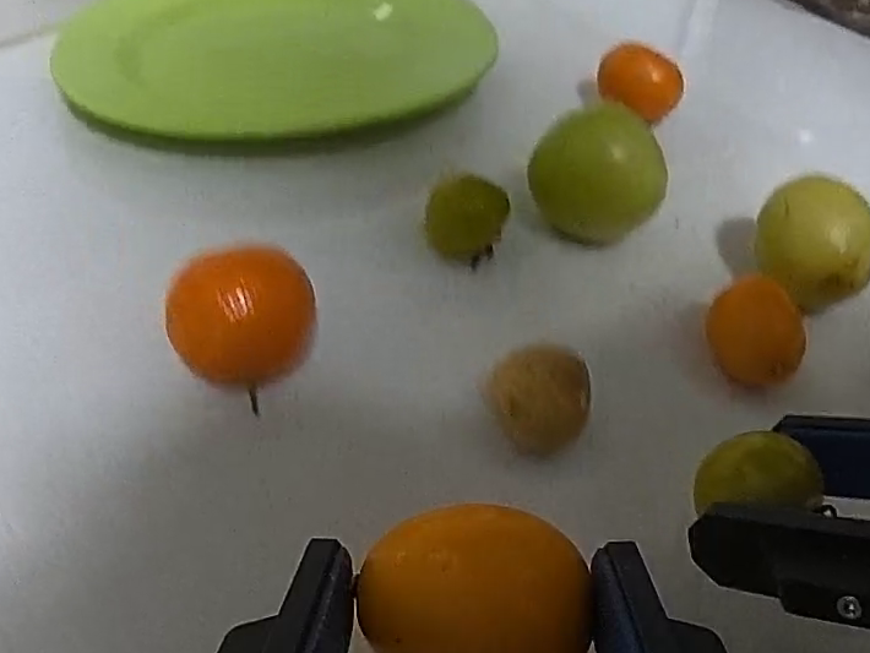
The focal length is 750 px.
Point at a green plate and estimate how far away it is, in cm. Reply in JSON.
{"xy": [237, 49], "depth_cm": 34.4}
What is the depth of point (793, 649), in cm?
17.4
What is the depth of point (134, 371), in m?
0.206
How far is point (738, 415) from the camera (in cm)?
22.7
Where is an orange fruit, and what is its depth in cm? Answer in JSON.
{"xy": [476, 602], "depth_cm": 10.4}
